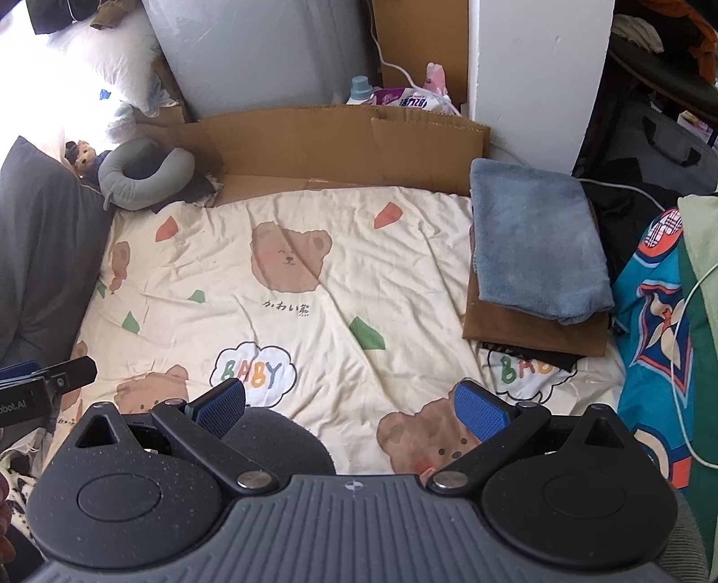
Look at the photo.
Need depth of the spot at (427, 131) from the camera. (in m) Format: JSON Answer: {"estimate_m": 0.583}
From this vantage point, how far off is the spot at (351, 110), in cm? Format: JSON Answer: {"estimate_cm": 61.2}
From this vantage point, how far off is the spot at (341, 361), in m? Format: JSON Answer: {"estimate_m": 0.562}
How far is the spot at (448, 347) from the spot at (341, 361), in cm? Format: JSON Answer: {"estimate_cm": 18.3}
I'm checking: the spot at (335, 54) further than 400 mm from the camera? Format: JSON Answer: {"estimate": true}
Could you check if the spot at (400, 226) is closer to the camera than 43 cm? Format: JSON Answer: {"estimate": false}
